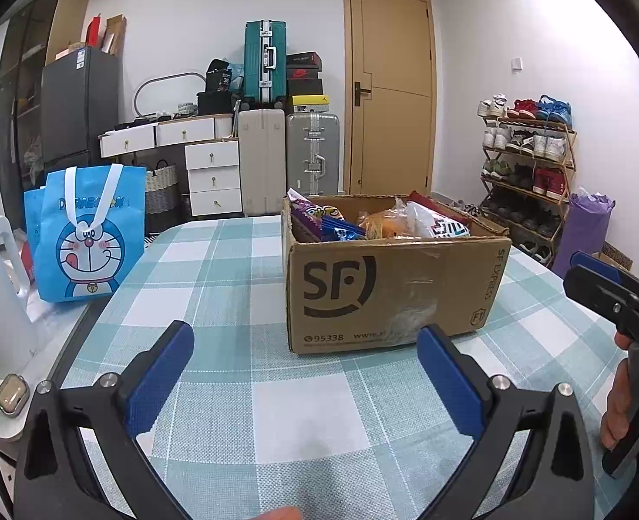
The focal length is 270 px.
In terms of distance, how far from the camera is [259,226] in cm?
50.6

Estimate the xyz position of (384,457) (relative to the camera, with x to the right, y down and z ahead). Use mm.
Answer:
(45, 132, 138)

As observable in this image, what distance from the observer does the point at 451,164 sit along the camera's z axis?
94.52 inches

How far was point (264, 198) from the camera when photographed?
178.3cm

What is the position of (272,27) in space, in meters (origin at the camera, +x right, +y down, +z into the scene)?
(-0.296, -1.567, 1.284)

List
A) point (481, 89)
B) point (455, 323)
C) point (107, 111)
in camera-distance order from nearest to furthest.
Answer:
point (455, 323) < point (107, 111) < point (481, 89)

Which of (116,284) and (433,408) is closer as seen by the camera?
(433,408)

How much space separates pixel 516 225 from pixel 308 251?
179.0 cm

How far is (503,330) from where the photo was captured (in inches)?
9.55

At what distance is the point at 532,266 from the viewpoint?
0.373 meters

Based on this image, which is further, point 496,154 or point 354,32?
point 354,32

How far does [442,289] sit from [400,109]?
265.3 cm

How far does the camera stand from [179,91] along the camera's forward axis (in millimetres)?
1622

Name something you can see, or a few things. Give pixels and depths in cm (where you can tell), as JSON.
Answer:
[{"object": "wooden door", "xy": [389, 117], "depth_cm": 227.9}, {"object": "blue cartoon tote bag", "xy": [89, 235], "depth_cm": 34.0}, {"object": "checked worktop", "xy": [234, 274], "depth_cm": 34.8}, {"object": "snacks", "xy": [378, 226], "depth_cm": 22.7}, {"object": "small earbud case", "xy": [10, 396]}, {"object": "cardboard box", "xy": [393, 287], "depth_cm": 19.4}]

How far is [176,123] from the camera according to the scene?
139.1 centimetres

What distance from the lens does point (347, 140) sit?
2.286 m

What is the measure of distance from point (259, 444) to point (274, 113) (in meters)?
1.769

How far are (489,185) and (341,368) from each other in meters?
2.167
